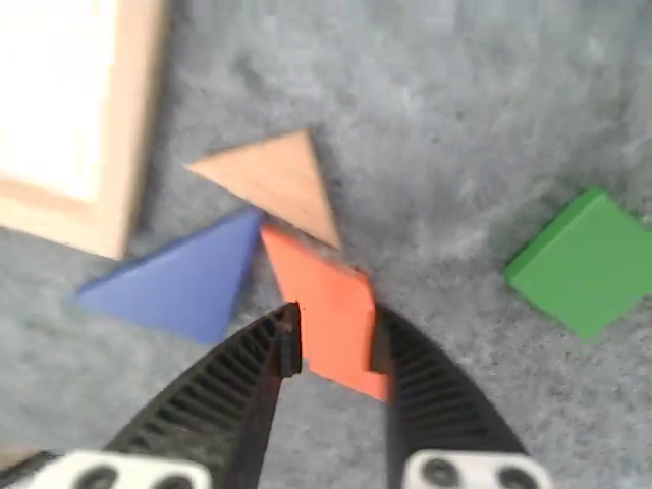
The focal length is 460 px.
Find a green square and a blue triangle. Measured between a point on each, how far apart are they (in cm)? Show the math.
Green square: at (585, 259), depth ≈ 12.9 cm
Blue triangle: at (178, 285), depth ≈ 13.6 cm
Gap in the image plane ≈ 11.5 cm
Depth gap = 13.6 − 12.9 = 0.7 cm
Distance = √(gap in the image plane² + depth gap²) = √(11.5² + 0.7²) = 11.5 cm
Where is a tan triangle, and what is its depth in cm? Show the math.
Location: (274, 179)
Opposite edges: (262, 208), (303, 130)
Apparent span = √((303 − 262)² + (208 − 130)²) = 88 px
Real span ≈ 2.4 cm
Distance = focal length × real span ÷ apparent span = 460 × 2.4 ÷ 88 = 12.5 cm
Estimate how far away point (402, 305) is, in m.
0.146
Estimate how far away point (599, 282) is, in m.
0.131
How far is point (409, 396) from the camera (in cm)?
9.1
